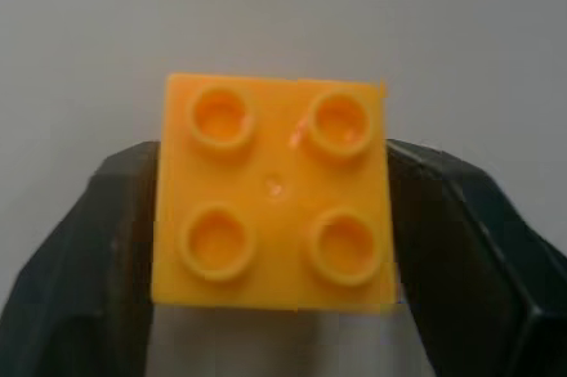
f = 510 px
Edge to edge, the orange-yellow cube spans 1.4 inches.
